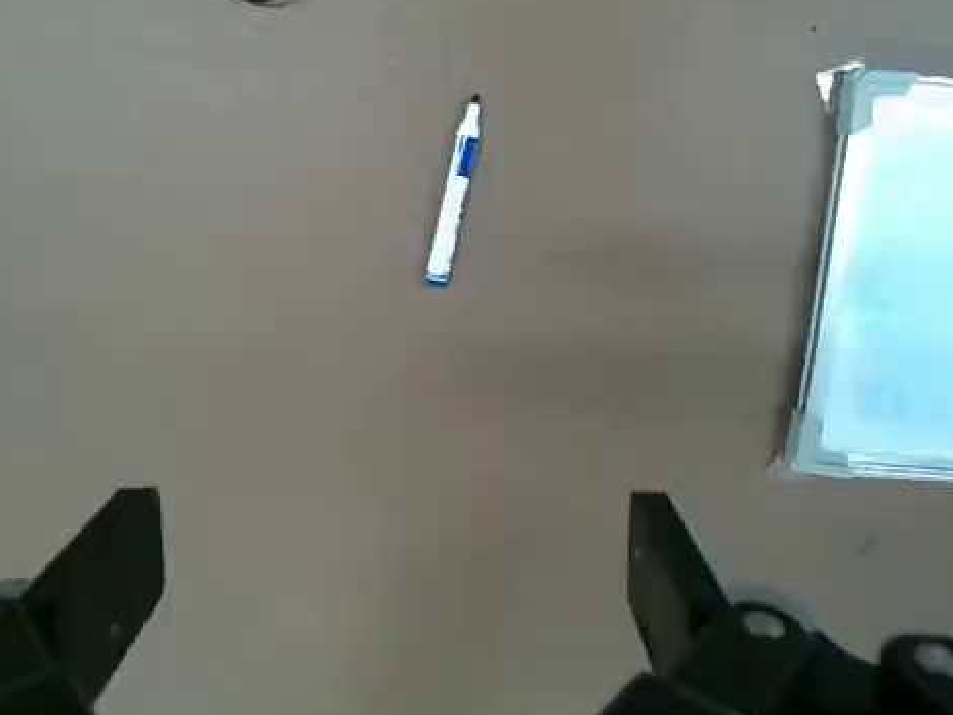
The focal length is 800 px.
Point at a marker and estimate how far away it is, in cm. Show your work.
Location: (468, 132)
Endpoints: (435, 286), (477, 94)
Apparent size = sqrt((477 - 435)^2 + (286 - 94)^2) = 197 px
Physical size ≈ 13.7 cm
Depth = focal length * physical size / apparent size = 800 * 13.7 / 197 = 55.6 cm
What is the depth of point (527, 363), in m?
0.579
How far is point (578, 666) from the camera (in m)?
0.605
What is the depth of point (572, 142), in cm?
56.1
